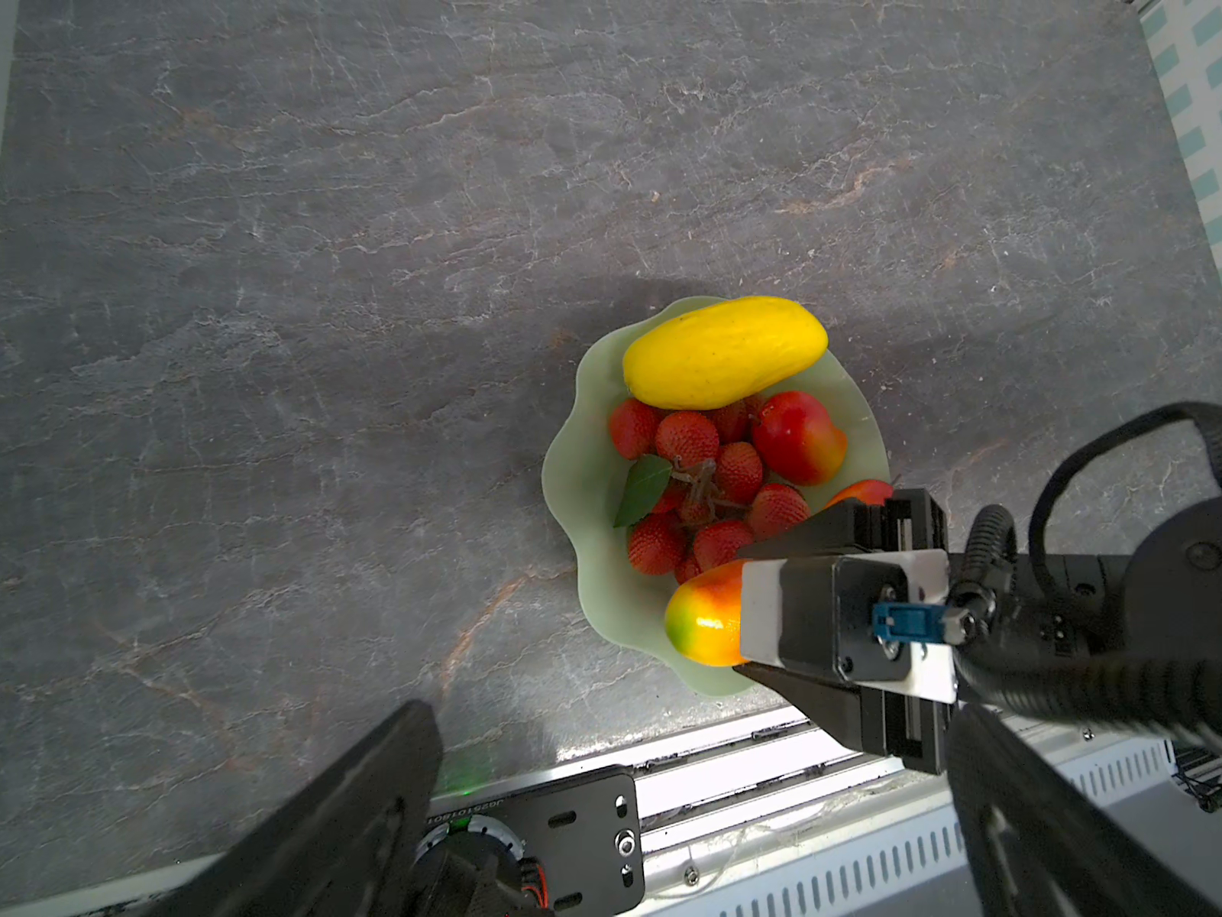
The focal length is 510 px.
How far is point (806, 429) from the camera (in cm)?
31.7
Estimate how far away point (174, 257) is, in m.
0.307
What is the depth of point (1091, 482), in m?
0.493
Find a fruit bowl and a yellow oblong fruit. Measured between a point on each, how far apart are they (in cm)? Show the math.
Fruit bowl: at (621, 597), depth ≈ 30.0 cm
Yellow oblong fruit: at (728, 348), depth ≈ 28.9 cm
Gap in the image plane ≈ 14.7 cm
Depth gap = 30.0 − 28.9 = 1.1 cm
Total distance = √(gap in the image plane² + depth gap²) = √(14.7² + 1.1²) = 14.7 cm
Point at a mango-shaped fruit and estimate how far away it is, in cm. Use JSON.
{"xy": [703, 616], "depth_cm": 23.8}
